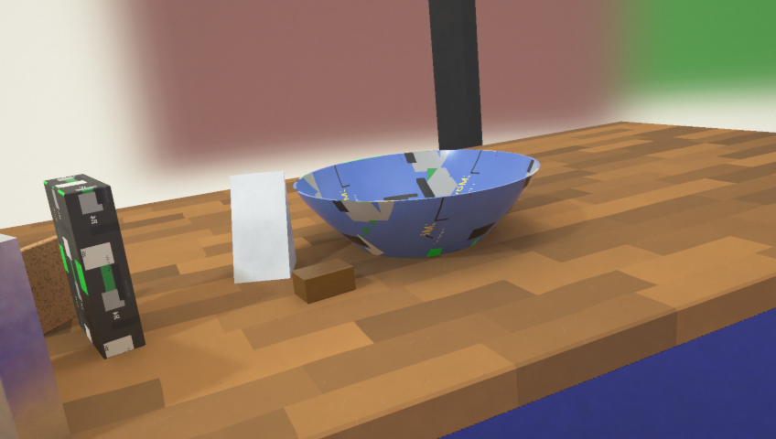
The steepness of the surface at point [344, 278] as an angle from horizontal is 90 deg.
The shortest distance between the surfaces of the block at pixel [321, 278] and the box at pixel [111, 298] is 12.0 cm.
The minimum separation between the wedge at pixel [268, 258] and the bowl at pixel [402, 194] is 0.9 cm.
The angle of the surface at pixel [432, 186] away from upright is 41 deg.
